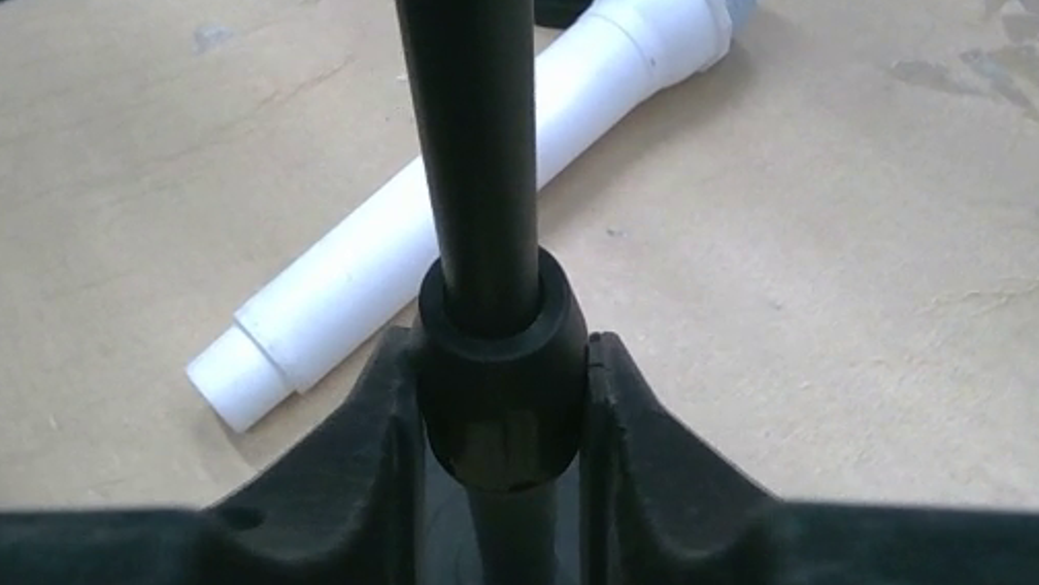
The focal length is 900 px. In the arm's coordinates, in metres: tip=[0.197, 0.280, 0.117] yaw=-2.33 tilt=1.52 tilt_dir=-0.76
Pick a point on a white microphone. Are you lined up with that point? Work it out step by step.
White microphone: at (673, 5)
Going straight down, the gripper lands at: (544, 553)
Gap right in the picture ≈ 0.047 m
Gap up in the picture ≈ 0.162 m
Picture right, in the arm's axes = (cos(yaw), sin(yaw)) = (cos(-2.33), sin(-2.33)) = (-0.688, -0.725)
Picture up, in the arm's axes = (-sin(yaw), cos(yaw)) = (0.725, -0.688)
Move = gap right × picture right + gap up × picture up = 0.047 × (-0.688, -0.725) + 0.162 × (0.725, -0.688) = (0.085, -0.146) m
Goal = tip + move = (0.197, 0.280) + (0.085, -0.146) = (0.282, 0.134) m
Length of the move = √(0.085² + (-0.146)²) = 0.169 m
Lined up (within 0.02 m)? 0.169 ≥ 0.02, so no
